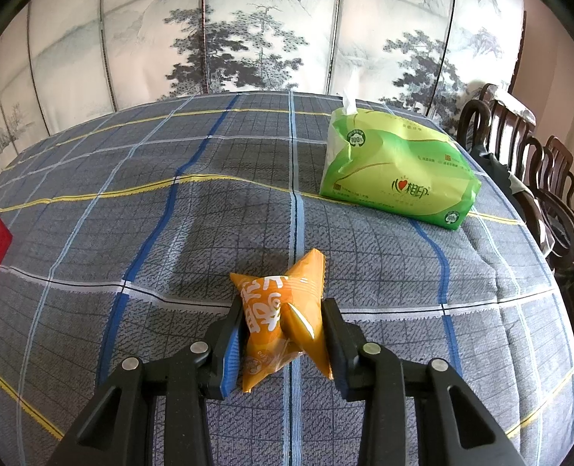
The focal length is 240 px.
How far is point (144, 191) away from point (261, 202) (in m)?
0.12

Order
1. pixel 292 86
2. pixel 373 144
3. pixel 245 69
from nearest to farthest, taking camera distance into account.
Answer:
pixel 373 144 < pixel 245 69 < pixel 292 86

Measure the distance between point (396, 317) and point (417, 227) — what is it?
0.291 feet

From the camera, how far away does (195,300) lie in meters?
0.12

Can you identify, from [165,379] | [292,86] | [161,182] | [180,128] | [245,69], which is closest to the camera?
[165,379]

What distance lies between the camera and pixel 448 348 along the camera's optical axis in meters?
0.11

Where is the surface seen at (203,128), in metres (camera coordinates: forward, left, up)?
(0.286, 0.114, 0.145)

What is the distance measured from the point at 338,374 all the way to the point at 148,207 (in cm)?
18.6

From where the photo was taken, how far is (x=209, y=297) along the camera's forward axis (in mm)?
125

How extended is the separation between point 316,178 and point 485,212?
0.700 feet

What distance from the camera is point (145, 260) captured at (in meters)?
0.14

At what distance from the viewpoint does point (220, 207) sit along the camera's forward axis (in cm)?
16.8

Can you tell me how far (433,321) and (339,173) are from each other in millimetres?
123

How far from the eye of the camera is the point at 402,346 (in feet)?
0.36

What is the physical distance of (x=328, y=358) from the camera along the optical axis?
85 millimetres

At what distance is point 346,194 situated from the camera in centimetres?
17.6

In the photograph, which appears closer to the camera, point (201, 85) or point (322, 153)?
point (322, 153)

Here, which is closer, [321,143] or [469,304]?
[469,304]

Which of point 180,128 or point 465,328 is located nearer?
point 465,328

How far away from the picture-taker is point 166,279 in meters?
0.13

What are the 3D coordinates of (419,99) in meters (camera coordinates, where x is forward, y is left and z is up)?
(0.825, -0.606, 0.620)

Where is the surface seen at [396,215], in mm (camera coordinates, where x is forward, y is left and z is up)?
(181, -91, 15)

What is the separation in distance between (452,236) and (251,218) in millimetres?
173
